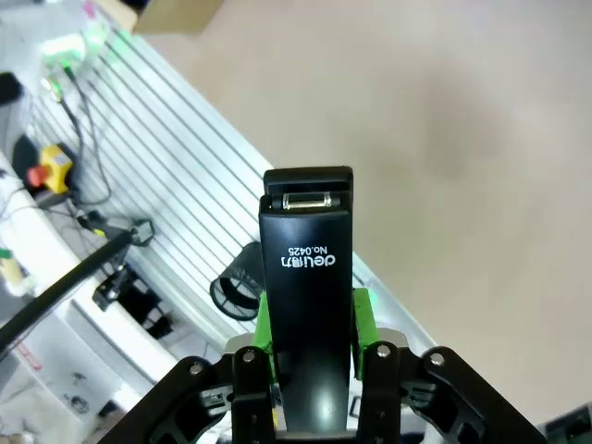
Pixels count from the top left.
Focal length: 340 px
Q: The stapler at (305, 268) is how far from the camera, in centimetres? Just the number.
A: 10
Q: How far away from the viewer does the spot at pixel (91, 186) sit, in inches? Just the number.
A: 24
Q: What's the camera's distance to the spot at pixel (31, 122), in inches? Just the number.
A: 24
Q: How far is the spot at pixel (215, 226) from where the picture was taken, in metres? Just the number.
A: 0.54
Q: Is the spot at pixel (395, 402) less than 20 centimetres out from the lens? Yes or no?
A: Yes.
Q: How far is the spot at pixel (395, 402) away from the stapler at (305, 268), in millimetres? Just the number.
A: 48
